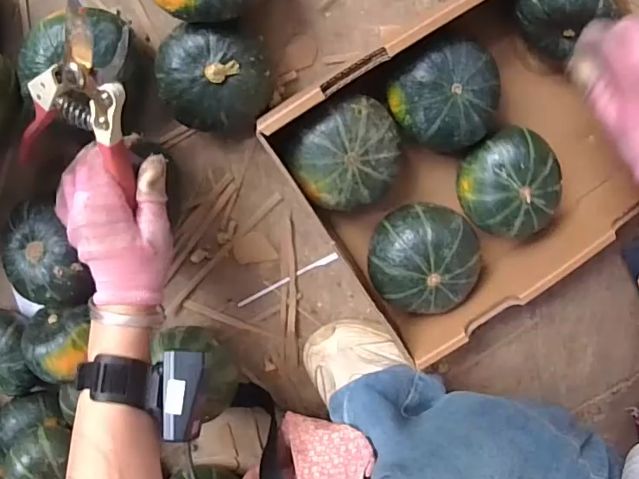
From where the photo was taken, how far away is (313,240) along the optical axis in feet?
1.64

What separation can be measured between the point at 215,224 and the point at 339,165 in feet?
0.47

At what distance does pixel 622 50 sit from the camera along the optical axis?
12.48 inches

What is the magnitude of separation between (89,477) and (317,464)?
194mm

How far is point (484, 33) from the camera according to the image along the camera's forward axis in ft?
1.45

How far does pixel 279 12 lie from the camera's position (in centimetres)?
43.5

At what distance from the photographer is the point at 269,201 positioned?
1.594ft

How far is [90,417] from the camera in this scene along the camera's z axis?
0.34 meters

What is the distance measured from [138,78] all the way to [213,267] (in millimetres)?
191

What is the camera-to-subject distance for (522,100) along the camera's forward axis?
520mm

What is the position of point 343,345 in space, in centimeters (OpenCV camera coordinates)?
(2.4, 10.0, 49.3)

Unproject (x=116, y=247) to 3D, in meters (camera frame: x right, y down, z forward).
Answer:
(-0.142, 0.006, 0.352)

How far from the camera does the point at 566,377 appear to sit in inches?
23.27

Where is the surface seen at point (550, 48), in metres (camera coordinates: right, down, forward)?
(0.209, -0.167, 0.416)

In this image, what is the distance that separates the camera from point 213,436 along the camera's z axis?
1.870 ft
